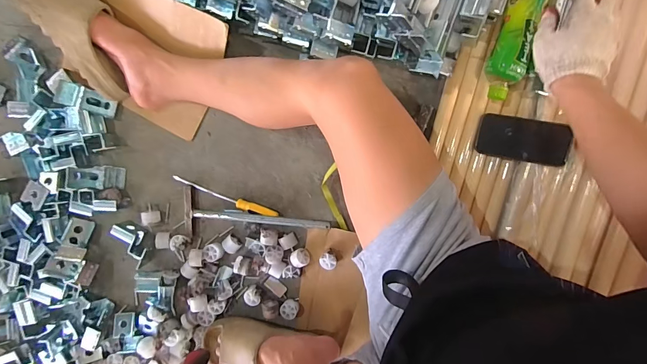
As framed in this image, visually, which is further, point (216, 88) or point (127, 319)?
point (127, 319)

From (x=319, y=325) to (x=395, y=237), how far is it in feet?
1.024

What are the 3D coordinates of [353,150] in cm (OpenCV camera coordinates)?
(4.6, -4.8, 53.3)

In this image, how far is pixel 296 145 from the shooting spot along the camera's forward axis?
27.63 inches

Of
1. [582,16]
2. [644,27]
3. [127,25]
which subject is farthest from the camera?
[127,25]

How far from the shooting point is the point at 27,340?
76.7 centimetres

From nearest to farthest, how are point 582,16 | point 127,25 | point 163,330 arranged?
point 582,16 < point 127,25 < point 163,330

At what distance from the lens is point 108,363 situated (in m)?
0.771

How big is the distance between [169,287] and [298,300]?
269 mm

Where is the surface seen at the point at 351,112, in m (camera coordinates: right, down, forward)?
(0.041, -0.101, 0.514)

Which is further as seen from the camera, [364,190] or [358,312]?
[358,312]

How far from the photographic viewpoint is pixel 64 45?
1.944ft

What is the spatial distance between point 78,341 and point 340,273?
599mm

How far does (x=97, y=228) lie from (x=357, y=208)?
0.573 meters

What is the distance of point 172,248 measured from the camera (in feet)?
2.392

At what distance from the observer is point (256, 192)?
718 millimetres

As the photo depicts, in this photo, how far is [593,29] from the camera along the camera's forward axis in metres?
0.447

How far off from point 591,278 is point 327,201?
46.4 centimetres

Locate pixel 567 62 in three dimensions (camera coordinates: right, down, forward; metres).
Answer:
(0.321, -0.157, 0.454)

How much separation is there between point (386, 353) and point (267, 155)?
1.411 ft

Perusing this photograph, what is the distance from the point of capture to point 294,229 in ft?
2.363

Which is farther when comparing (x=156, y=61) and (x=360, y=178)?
(x=156, y=61)

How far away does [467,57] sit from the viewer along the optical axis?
0.630 meters
